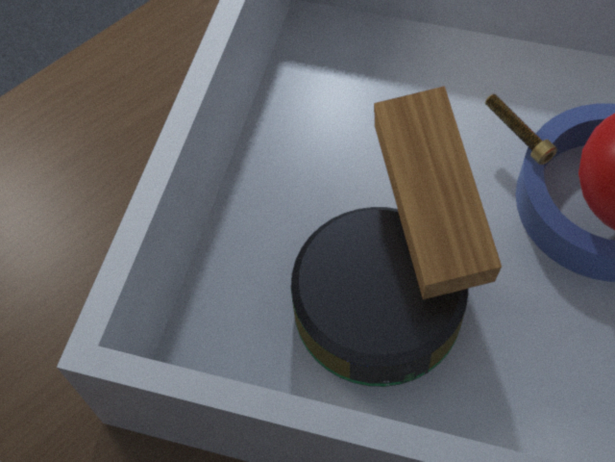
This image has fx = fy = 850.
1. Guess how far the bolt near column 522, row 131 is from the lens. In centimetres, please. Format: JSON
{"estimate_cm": 45}
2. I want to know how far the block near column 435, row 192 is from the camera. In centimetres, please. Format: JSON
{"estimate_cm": 39}
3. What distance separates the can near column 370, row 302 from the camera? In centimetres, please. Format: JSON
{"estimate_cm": 40}
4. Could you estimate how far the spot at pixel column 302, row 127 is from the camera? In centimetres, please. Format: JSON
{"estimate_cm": 49}
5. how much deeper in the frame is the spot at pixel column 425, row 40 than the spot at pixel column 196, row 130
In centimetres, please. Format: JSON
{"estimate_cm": 11}
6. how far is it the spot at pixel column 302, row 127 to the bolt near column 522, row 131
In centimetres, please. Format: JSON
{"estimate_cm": 13}
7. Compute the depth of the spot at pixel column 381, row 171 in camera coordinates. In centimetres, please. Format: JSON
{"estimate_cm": 48}
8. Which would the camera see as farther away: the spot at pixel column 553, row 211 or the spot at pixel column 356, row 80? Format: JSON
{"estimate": "spot at pixel column 356, row 80"}
